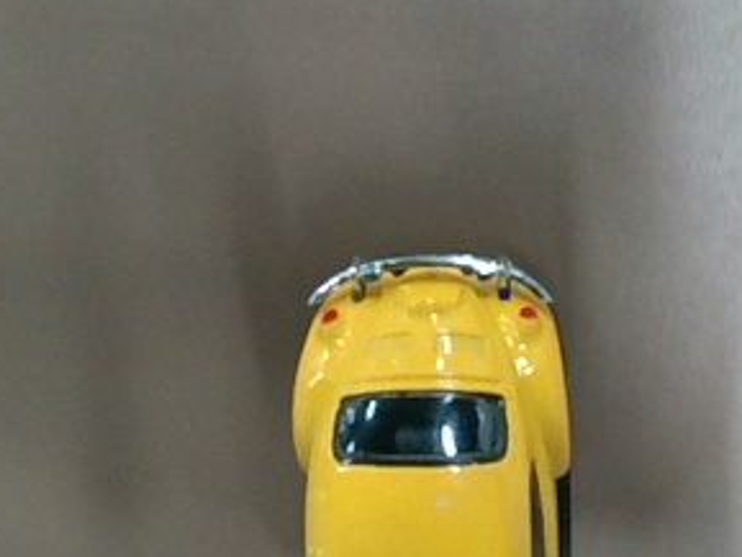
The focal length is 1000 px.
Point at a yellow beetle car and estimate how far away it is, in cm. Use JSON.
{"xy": [430, 383], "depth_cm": 14.8}
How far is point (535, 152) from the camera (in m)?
0.170
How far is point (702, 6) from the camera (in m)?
0.164
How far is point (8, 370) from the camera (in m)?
0.183
